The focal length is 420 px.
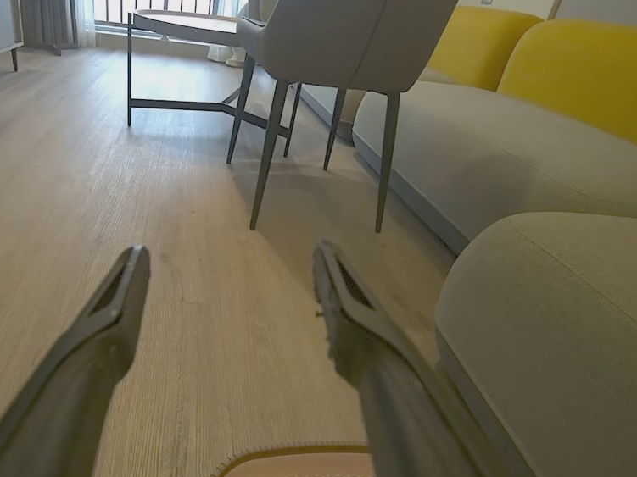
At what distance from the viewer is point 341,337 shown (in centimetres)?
9.2

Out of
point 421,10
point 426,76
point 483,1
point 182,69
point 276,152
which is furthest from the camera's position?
point 182,69

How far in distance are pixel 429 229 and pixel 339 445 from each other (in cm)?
99.4

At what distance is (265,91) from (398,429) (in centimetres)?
240.9

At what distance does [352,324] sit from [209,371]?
2.305 feet

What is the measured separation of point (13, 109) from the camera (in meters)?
1.625

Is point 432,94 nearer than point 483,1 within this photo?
Yes

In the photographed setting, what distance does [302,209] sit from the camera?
52.52 inches

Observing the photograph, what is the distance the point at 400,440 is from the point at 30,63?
3.280 m

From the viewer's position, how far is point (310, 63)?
38.84 inches

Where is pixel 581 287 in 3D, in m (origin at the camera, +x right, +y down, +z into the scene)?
(0.317, 0.058, 0.568)

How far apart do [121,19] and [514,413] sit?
3974 mm

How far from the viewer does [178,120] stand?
1890 millimetres

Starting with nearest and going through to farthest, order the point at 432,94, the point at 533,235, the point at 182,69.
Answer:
the point at 533,235 → the point at 432,94 → the point at 182,69

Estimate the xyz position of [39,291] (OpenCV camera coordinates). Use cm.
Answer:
(-57.8, 11.4, 78.6)

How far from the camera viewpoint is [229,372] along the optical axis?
734mm

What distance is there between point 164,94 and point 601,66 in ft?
6.390

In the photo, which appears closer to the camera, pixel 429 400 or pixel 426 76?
pixel 429 400

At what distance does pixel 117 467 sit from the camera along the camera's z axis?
1.805 feet

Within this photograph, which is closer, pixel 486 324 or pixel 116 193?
pixel 486 324

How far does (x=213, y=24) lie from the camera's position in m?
1.438

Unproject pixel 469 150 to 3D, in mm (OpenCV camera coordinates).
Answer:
(393, -237, 1163)

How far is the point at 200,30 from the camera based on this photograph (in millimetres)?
1301
